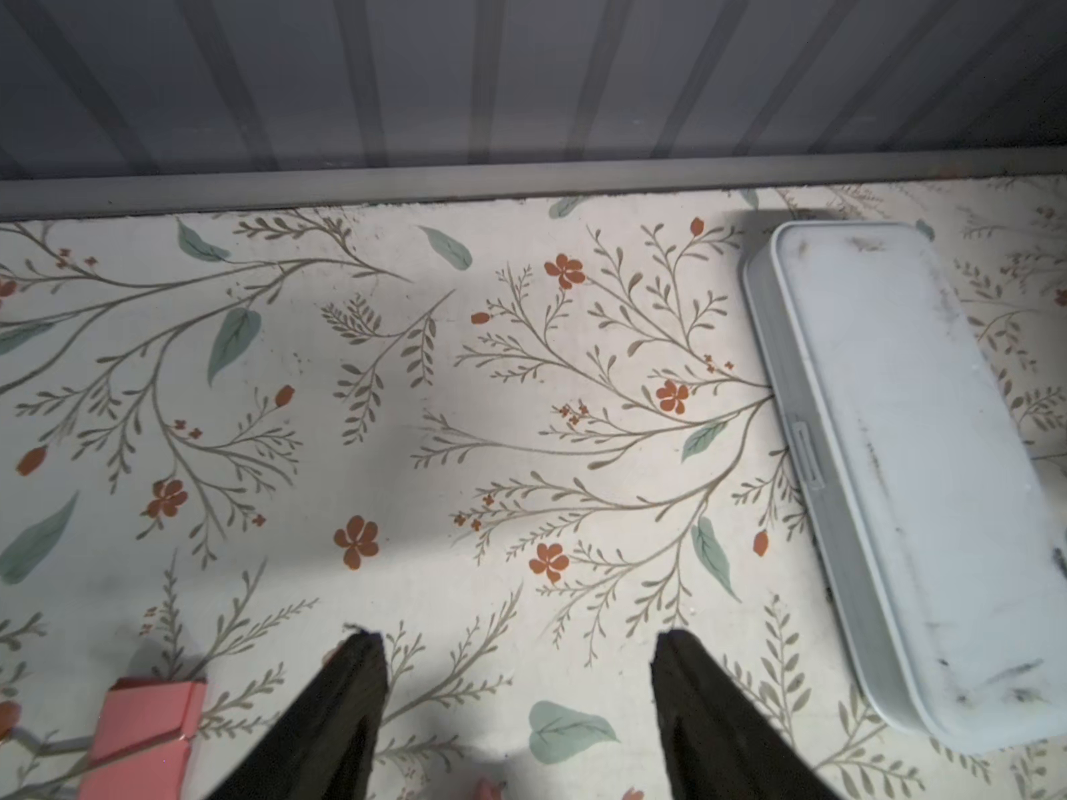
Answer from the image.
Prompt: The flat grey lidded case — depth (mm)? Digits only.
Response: 175

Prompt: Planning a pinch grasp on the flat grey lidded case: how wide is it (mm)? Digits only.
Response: 91

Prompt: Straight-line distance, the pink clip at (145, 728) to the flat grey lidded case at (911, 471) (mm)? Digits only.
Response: 276

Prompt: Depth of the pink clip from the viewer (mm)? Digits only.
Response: 133

